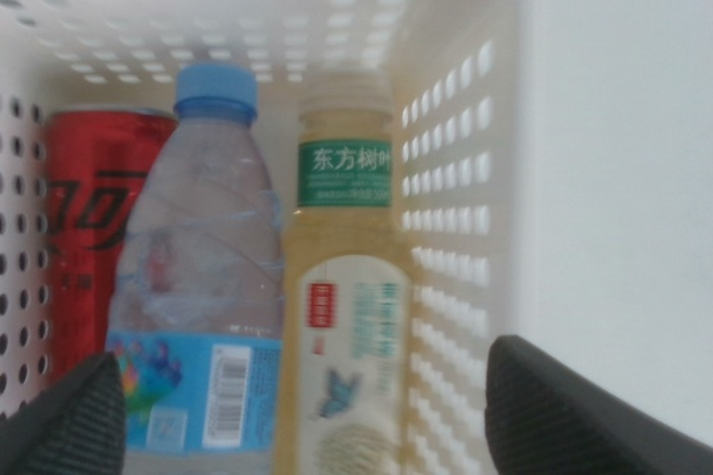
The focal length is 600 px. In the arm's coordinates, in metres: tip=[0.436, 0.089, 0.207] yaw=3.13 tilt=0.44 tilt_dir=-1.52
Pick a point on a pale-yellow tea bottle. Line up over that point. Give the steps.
Pale-yellow tea bottle: pixel (350, 290)
Going straight down, the gripper lands at: (316, 331)
Error right in the picture ≈ 0.014 m
Error up in the picture ≈ 0.015 m
Picture right, in the arm's axes = (cos(yaw), sin(yaw)) = (cos(3.13), sin(3.13)) = (-1.000, 0.012)
Picture up, in the arm's axes = (-sin(yaw), cos(yaw)) = (-0.012, -1.000)
Move = error right * picture right + error up * picture up = 0.014 * (-1.000, 0.012) + 0.015 * (-0.012, -1.000) = (-0.014, -0.015) m
Goal = tip + move = (0.436, 0.089) + (-0.014, -0.015) = (0.422, 0.074) m
Distance to move = sqrt((-0.014)^2 + (-0.015)^2) = 0.021 m
Lined up before moving (within 0.02 m)? 0.021 >= 0.02, so no
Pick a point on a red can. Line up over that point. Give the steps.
Red can: pixel (86, 238)
Going straight down, the gripper lands at: (316, 331)
Error right in the picture ≈ -0.090 m
Error up in the picture ≈ 0.041 m
Picture right, in the arm's axes = (cos(yaw), sin(yaw)) = (cos(3.13), sin(3.13)) = (-1.000, 0.012)
Picture up, in the arm's axes = (-sin(yaw), cos(yaw)) = (-0.012, -1.000)
Move = error right * picture right + error up * picture up = -0.090 * (-1.000, 0.012) + 0.041 * (-0.012, -1.000) = (0.090, -0.042) m
Goal = tip + move = (0.436, 0.089) + (0.090, -0.042) = (0.526, 0.047) m
Distance to move = sqrt(0.090^2 + (-0.042)^2) = 0.099 m
Lined up before moving (within 0.02 m)? 0.099 >= 0.02, so no
